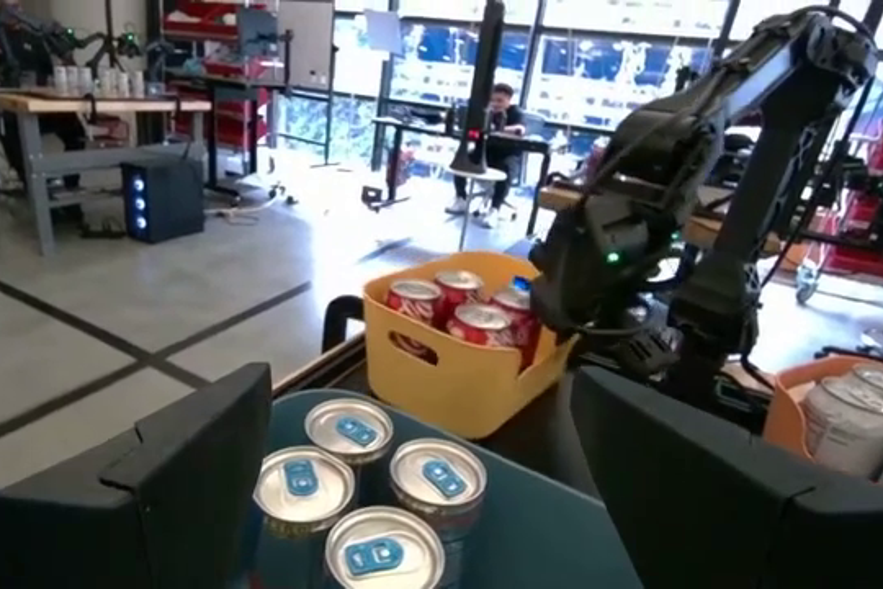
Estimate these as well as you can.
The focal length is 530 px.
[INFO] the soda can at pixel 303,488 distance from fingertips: 182mm
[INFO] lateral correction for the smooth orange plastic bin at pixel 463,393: Right
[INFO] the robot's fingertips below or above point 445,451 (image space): Above
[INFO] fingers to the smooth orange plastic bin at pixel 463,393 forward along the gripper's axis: 344mm
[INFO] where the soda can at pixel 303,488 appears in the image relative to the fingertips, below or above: Below
